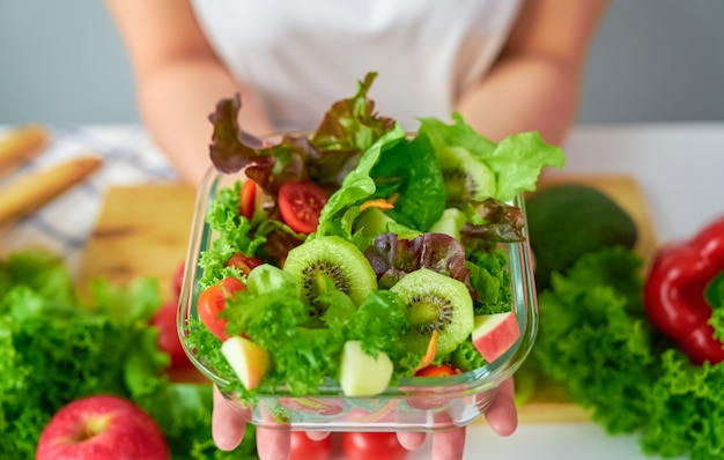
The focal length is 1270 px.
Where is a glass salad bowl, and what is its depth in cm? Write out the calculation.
Location: (330, 394)
Edges: (177, 325), (500, 384)
Span in the image = √((500 − 177)² + (384 − 325)²) = 328 px
Real span ≈ 17.2 cm
Depth = focal length × real span / span in the image = 1270 × 17.2 / 328 = 66.6 cm
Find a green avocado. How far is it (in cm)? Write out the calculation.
Location: (573, 227)
Edges: (530, 240), (623, 210)
Span in the image = √((623 − 530)² + (240 − 210)²) = 98 px
Real span ≈ 6.9 cm
Depth = focal length × real span / span in the image = 1270 × 6.9 / 98 = 89.4 cm
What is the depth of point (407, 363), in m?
0.63
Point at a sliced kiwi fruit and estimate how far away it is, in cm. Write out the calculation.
Location: (331, 269)
Edges: (286, 259), (376, 281)
Span in the image = √((376 − 286)² + (281 − 259)²) = 93 px
Real span ≈ 4.8 cm
Depth = focal length × real span / span in the image = 1270 × 4.8 / 93 = 65.5 cm
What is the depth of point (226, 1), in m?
0.97
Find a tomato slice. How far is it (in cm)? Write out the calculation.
Location: (216, 304)
Edges: (208, 329), (228, 276)
Span in the image = √((228 − 208)² + (329 − 276)²) = 57 px
Real span ≈ 2.9 cm
Depth = focal length × real span / span in the image = 1270 × 2.9 / 57 = 64.6 cm
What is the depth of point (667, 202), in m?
1.03
